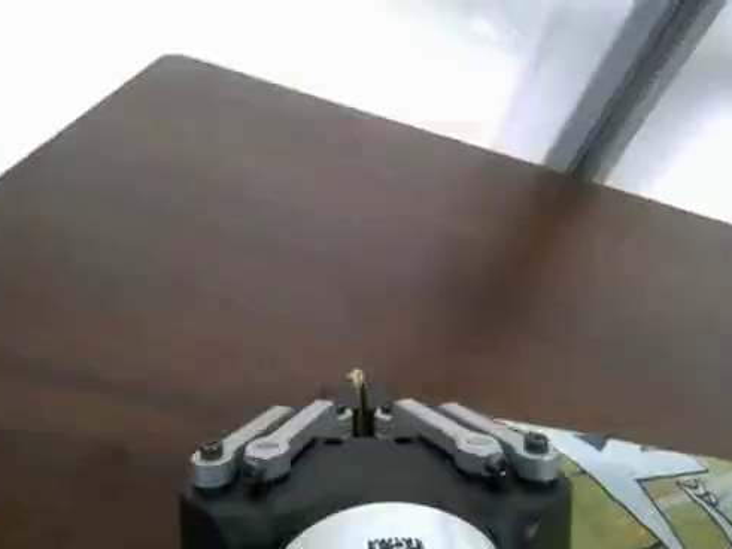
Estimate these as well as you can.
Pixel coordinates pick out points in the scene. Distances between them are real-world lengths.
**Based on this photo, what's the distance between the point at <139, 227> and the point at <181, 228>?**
2.7 cm

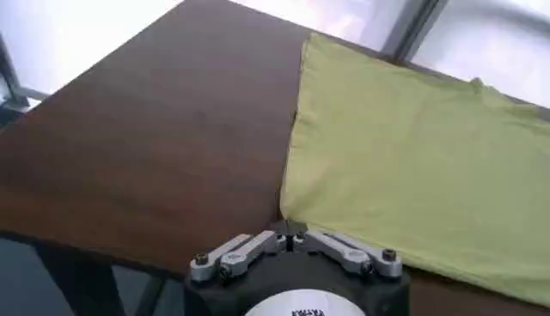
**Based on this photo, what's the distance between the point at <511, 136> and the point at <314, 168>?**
39.0 cm

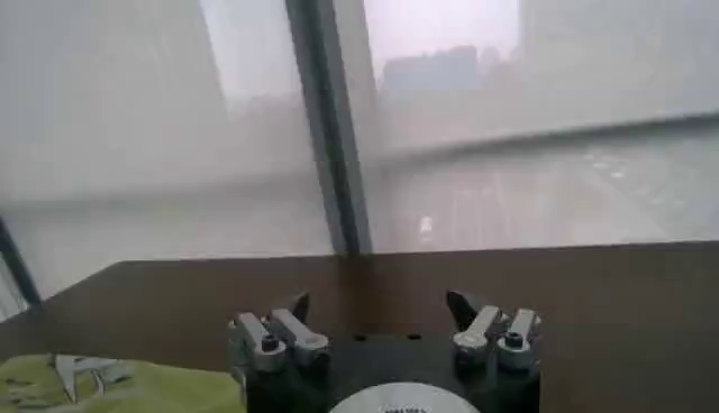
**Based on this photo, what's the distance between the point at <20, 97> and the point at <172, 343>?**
88.3 cm

